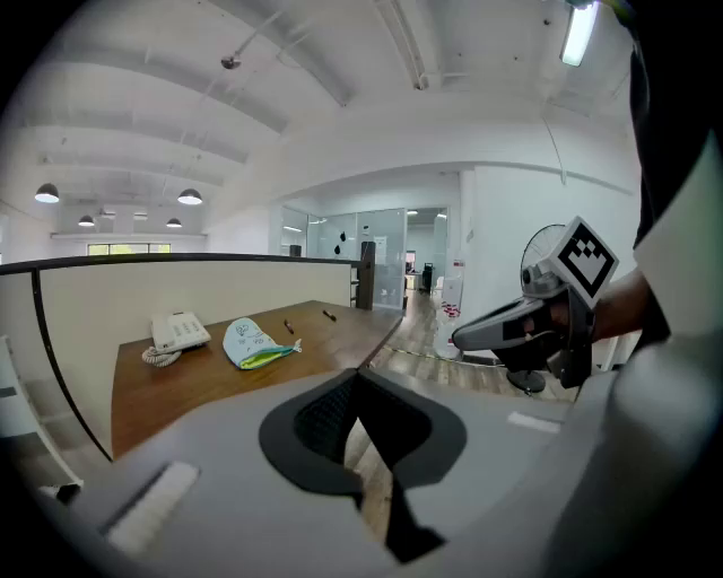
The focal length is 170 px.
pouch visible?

yes

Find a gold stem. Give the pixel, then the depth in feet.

not found

